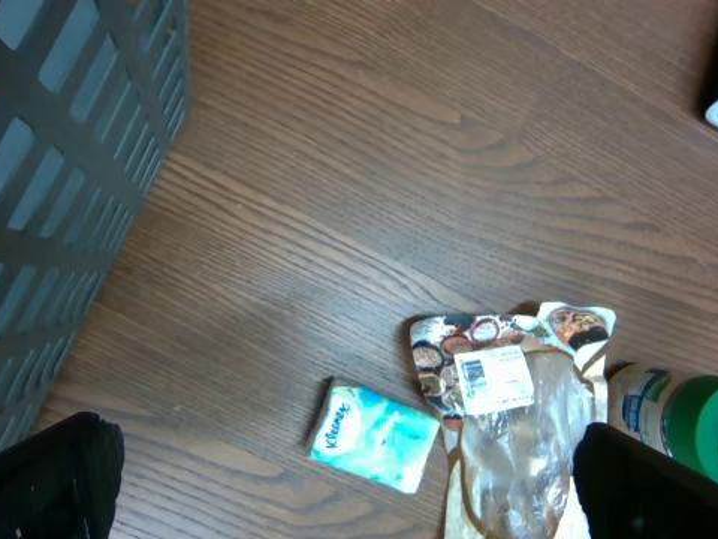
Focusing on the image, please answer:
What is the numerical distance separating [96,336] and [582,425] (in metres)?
0.340

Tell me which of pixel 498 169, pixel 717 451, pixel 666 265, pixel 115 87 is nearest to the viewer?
pixel 115 87

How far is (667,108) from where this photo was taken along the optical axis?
40.8 centimetres

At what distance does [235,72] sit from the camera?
0.337 meters

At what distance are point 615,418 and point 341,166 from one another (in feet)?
0.883

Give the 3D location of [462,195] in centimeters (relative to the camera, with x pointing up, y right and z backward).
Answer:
(5.5, 7.7, -36.5)

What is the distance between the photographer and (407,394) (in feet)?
1.137

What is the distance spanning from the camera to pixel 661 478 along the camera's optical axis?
0.073 meters

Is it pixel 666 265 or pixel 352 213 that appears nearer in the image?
pixel 352 213

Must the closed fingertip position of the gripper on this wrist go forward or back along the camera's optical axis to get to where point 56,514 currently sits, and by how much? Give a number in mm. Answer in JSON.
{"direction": "back", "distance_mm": 17}

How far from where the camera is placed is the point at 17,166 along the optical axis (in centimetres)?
12.0

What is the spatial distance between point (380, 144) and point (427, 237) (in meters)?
0.075

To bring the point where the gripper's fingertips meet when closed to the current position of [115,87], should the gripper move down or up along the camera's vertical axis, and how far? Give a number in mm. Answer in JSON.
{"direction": "up", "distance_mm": 97}

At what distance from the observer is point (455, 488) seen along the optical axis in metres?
0.344

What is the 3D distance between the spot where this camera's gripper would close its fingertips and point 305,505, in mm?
267

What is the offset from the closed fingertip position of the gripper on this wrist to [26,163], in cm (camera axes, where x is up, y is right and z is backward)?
(6.2, -8.4, -2.9)

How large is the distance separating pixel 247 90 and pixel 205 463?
10.05 inches

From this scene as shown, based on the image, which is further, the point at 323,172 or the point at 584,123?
the point at 584,123

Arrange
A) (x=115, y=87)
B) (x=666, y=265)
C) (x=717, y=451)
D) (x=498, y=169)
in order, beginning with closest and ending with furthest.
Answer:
(x=115, y=87) → (x=717, y=451) → (x=498, y=169) → (x=666, y=265)

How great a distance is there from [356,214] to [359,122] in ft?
0.223

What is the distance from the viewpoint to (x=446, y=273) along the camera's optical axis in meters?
0.358

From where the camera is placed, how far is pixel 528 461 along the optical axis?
0.331 metres

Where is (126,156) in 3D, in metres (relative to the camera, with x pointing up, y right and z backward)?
(0.051, -0.106, -0.217)

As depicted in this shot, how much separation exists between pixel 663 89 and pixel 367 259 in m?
0.291

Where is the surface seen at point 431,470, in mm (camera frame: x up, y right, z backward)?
(-143, 51, -347)

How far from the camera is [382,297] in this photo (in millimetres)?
347
